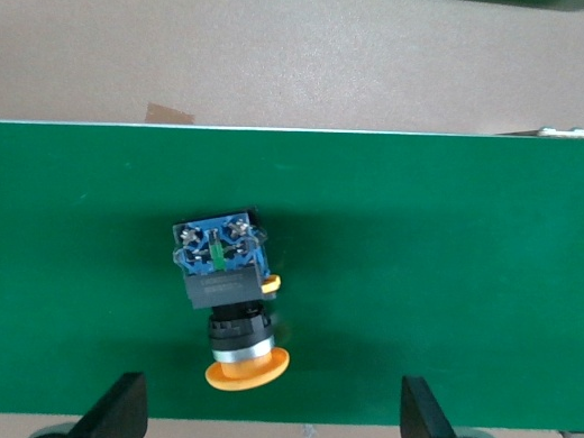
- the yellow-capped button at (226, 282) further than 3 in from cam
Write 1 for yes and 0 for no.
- 1
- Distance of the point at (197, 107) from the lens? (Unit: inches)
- About 10.5 in
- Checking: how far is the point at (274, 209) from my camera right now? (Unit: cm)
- About 20.2 cm
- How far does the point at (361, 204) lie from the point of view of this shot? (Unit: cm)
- About 20.0 cm
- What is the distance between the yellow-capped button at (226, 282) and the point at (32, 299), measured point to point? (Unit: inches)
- About 4.1 in
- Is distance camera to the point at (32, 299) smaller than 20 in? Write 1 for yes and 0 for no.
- 1
